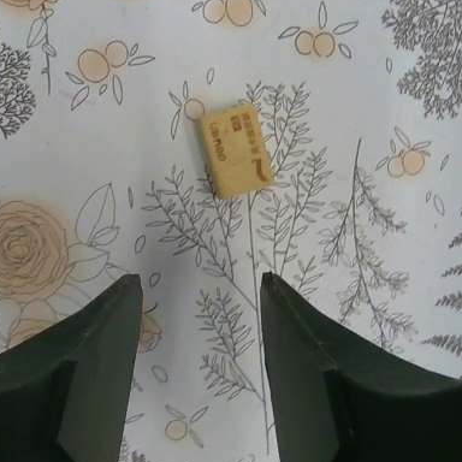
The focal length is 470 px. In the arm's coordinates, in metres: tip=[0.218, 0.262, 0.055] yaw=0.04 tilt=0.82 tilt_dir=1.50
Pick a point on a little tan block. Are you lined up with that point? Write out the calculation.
Little tan block: pixel (236, 152)
Where the gripper would land if lowered vertically: (188, 265)
Offset right in the image ≈ 0.016 m
Offset up in the image ≈ 0.044 m
Image right, in the arm's axes = (cos(yaw), sin(yaw)) = (cos(0.04), sin(0.04)) = (0.999, 0.040)
Image up, in the arm's axes = (-sin(yaw), cos(yaw)) = (-0.040, 0.999)
Move = offset right × image right + offset up × image up = 0.016 × (0.999, 0.040) + 0.044 × (-0.040, 0.999) = (0.014, 0.045) m
New position = tip + move = (0.218, 0.262) + (0.014, 0.045) = (0.232, 0.307) m
Length of the move = √(0.014² + 0.045²) = 0.047 m
Lined up (within 0.02 m)? 0.047 ≥ 0.02, so no
